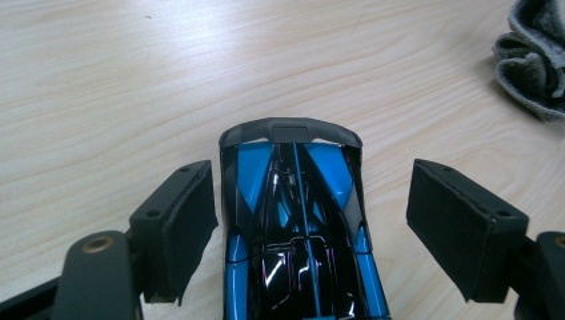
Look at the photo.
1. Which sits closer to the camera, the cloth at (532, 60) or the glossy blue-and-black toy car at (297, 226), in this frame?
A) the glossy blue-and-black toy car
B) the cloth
A) the glossy blue-and-black toy car
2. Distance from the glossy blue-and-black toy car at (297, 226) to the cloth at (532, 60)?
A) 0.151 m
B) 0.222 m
B) 0.222 m
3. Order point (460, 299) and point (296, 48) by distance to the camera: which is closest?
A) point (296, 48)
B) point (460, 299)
B) point (460, 299)
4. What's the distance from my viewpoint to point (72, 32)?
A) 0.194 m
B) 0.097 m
A) 0.194 m
